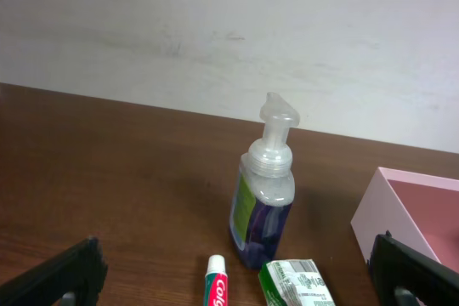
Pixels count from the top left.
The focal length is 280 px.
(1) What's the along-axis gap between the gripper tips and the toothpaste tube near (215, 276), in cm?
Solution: roughly 10.5 cm
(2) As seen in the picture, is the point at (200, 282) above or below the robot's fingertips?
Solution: below
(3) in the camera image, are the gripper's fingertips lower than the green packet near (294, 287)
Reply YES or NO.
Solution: NO
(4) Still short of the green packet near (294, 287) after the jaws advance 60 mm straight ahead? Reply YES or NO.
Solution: YES
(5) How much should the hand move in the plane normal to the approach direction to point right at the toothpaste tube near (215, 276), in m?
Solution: left by 0.022 m / down by 0.138 m
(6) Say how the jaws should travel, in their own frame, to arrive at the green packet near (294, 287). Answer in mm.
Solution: right by 48 mm / down by 136 mm / forward by 92 mm
